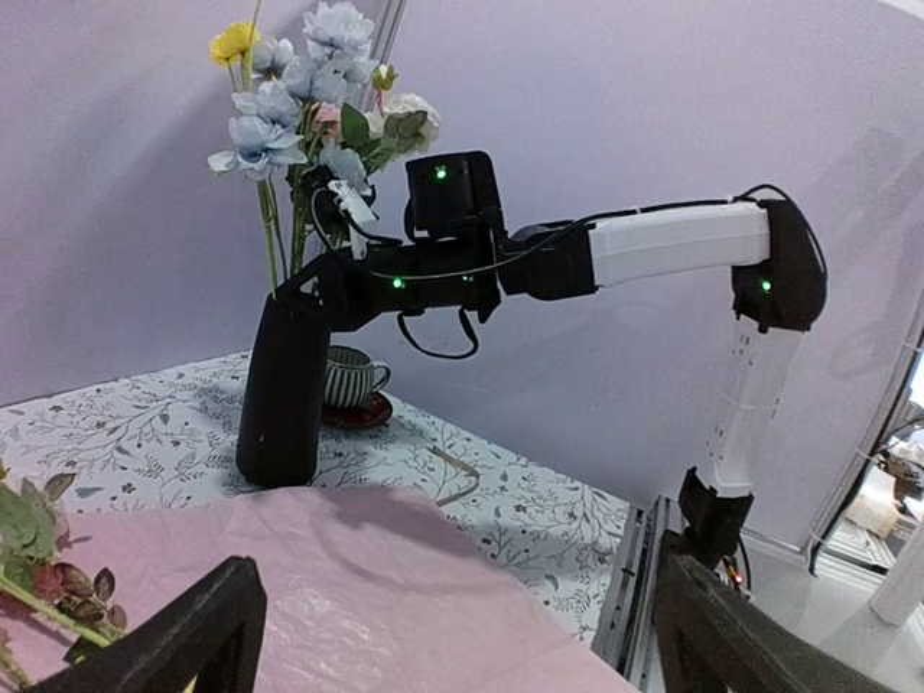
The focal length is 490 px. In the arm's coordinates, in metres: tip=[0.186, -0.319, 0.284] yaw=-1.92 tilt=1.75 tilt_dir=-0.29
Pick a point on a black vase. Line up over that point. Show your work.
Black vase: pixel (283, 396)
Where the gripper would land: below the picture
Offset right in the picture ≈ -0.146 m
Offset up in the picture ≈ 0.374 m
Picture right, in the arm's axes = (cos(yaw), sin(yaw)) = (cos(-1.92), sin(-1.92)) = (-0.342, -0.940)
Picture up, in the arm's axes = (-sin(yaw), cos(yaw)) = (0.940, -0.342)
Move = offset right · picture right + offset up · picture up = -0.146 · (-0.342, -0.940) + 0.374 · (0.940, -0.342) = (0.401, 0.009) m
Goal = tip + move = (0.186, -0.319) + (0.401, 0.009) = (0.587, -0.310) m
Length of the move = √(0.401² + 0.009²) = 0.401 m
Lined up already (within 0.02 m)? 0.401 ≥ 0.02, so no
